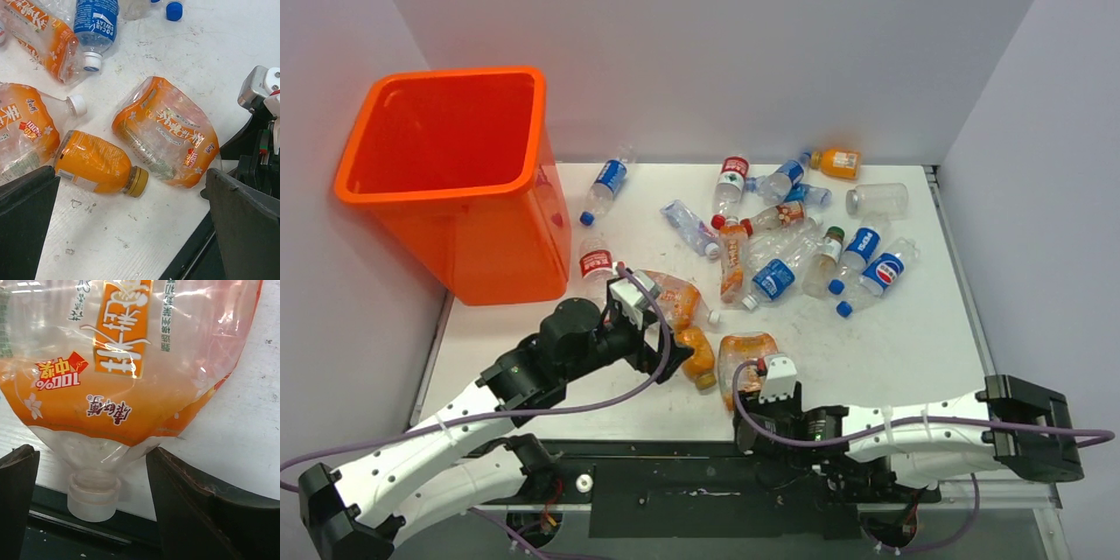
> Tell me how far it is between the crushed orange-label bottle at [114, 356] and pixel [210, 449].
A: 32.0 cm
B: 17.0 cm
C: 60.1 cm
D: 9.0 cm
D
> In this picture, how far from the camera is the crushed orange-label bottle at [114, 356]?
A: 15.4 cm
B: 10.4 cm
C: 33.8 cm
D: 22.8 cm
B
> Could you estimate how far pixel [162, 415] is from the camera?
A: 10.8 cm
B: 5.3 cm
C: 1.3 cm
D: 2.6 cm
A
> From the camera, how far is pixel [47, 341]?
A: 10.8 cm
B: 5.2 cm
A
> From the camera, how far is pixel [269, 370]?
A: 9.3 cm
B: 16.0 cm
B
> Given pixel [210, 449] and pixel [83, 496], return the one closer to the camera.
A: pixel [83, 496]
B: pixel [210, 449]
A
> Pixel [147, 463] and pixel [232, 293]: which of them is farther from the lens?
A: pixel [147, 463]
B: pixel [232, 293]
A
